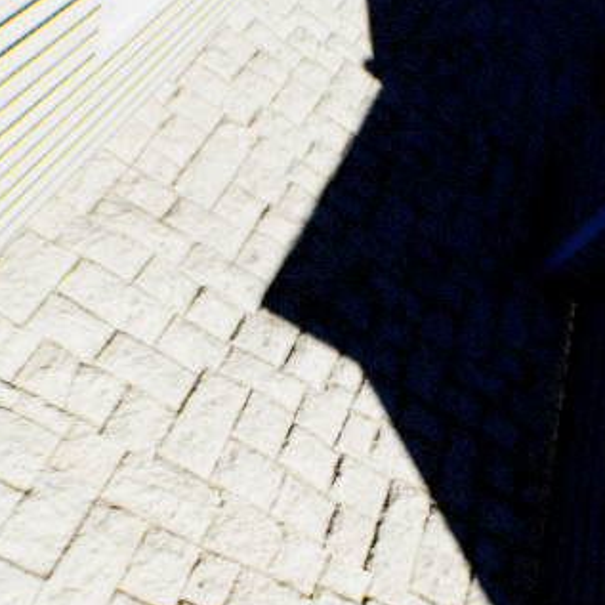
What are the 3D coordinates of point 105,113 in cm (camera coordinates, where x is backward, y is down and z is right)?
(-520, -141, -152)

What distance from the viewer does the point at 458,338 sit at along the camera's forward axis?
584 cm

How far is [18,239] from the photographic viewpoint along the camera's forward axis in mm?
4669

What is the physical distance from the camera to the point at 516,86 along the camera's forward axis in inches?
355

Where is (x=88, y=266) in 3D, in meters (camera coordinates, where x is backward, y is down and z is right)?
(-4.76, -0.22, -1.58)

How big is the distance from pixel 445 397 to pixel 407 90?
4.15 meters

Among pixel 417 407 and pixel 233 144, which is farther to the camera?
pixel 233 144

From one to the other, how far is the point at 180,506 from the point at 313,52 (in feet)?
18.0

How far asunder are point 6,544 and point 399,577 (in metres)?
2.63

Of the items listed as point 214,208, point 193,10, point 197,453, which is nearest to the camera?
point 197,453

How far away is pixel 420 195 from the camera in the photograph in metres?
6.83

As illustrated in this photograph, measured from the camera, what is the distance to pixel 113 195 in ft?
17.2

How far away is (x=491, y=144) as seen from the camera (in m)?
7.97

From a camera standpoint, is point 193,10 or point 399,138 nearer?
point 193,10

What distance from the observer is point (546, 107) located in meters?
9.07

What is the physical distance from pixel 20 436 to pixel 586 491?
427 cm

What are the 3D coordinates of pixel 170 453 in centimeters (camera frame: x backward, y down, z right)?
(-414, 106, -90)

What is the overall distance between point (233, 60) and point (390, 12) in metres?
2.91

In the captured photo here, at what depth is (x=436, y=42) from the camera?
8760mm

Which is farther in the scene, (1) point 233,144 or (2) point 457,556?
(1) point 233,144

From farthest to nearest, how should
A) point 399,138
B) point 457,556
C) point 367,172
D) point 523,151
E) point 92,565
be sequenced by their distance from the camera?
point 523,151 → point 399,138 → point 367,172 → point 457,556 → point 92,565

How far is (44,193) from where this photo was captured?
15.8 feet

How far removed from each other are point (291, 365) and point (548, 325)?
3146 millimetres
